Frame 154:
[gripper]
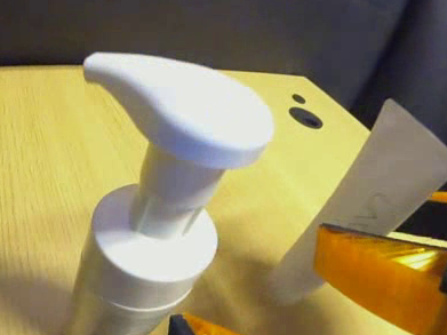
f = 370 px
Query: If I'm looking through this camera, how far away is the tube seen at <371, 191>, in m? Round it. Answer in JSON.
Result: {"answer_m": 0.21}
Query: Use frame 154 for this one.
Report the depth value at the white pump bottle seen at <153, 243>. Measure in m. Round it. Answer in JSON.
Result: {"answer_m": 0.11}
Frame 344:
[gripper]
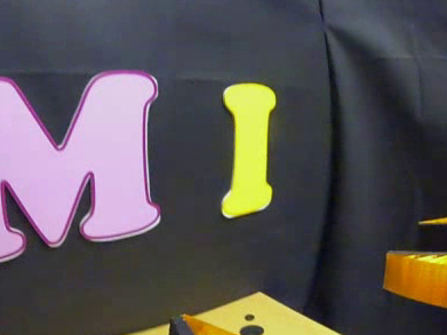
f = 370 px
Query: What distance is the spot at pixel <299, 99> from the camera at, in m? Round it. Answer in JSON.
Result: {"answer_m": 0.89}
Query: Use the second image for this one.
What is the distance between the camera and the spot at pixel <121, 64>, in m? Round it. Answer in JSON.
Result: {"answer_m": 0.59}
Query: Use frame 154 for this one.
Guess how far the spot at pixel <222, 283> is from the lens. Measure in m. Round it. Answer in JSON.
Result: {"answer_m": 0.27}
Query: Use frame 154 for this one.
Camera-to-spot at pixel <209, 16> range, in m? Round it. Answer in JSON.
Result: {"answer_m": 0.46}
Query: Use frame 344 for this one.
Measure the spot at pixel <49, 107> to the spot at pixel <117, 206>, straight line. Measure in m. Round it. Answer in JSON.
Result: {"answer_m": 0.23}
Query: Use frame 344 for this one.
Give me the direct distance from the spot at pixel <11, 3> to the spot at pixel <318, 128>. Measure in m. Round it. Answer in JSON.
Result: {"answer_m": 0.78}
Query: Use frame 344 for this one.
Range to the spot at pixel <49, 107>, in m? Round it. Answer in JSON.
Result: {"answer_m": 0.52}
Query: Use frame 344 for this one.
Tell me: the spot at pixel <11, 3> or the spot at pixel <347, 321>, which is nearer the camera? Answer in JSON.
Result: {"answer": "spot at pixel <11, 3>"}
